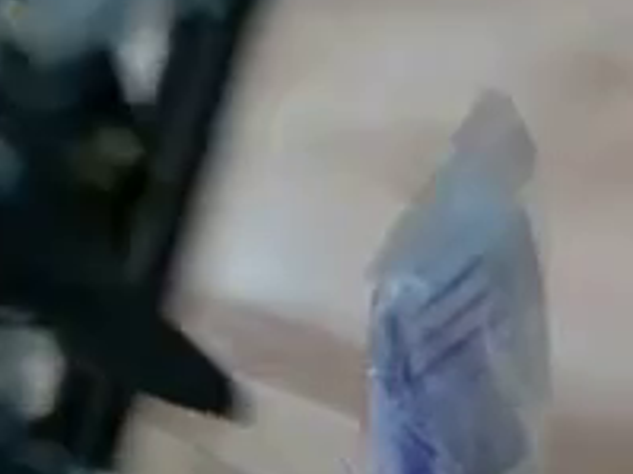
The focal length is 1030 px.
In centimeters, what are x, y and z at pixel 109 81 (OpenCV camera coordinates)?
(-5.4, -4.0, 28.4)

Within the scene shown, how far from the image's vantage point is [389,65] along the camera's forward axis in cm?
50.0

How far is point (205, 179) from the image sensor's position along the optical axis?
24.20 inches

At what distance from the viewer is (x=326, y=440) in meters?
0.446

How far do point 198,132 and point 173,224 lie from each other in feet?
0.183

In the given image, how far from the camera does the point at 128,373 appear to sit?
9.72 inches

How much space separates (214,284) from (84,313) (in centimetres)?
32.7

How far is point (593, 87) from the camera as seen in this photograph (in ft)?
1.270

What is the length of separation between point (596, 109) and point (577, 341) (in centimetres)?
8.8

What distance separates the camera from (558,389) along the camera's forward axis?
35.2 centimetres

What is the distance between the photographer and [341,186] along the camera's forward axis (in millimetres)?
500

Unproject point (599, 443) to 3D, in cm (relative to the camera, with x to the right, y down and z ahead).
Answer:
(9.4, 6.8, 33.0)

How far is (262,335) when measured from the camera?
0.513 meters

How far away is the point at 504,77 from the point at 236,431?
0.694 feet

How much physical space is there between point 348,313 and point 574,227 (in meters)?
0.127

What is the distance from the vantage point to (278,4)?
0.608 metres

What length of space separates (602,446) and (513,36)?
0.183 m

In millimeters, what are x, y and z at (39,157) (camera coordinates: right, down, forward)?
(-66, -18, 257)
